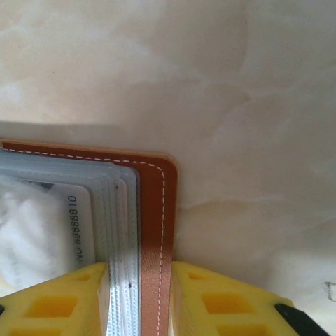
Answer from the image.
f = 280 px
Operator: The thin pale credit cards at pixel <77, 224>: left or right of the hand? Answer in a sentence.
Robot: With the gripper as reference, the thin pale credit cards at pixel <77, 224> sits to the left.
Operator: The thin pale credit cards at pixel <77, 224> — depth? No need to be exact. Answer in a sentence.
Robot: In camera coordinates, the thin pale credit cards at pixel <77, 224> has a depth of 83mm.
